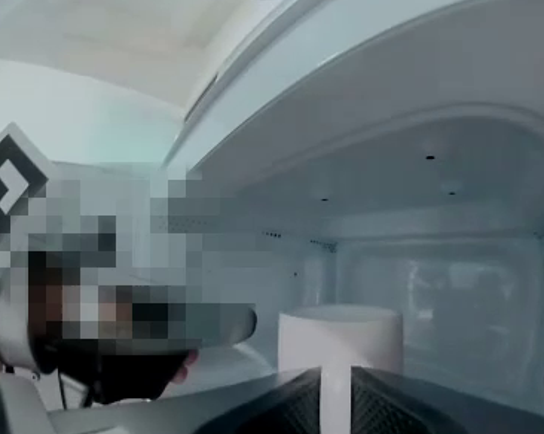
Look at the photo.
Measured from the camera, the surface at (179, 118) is 9.3 feet away.
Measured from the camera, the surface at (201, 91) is 8.5 feet away.
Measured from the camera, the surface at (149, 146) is 8.6 feet away.
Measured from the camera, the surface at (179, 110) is 9.3 feet away.
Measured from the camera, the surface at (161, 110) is 9.0 feet away.
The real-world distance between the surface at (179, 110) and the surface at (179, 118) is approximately 0.3 feet.
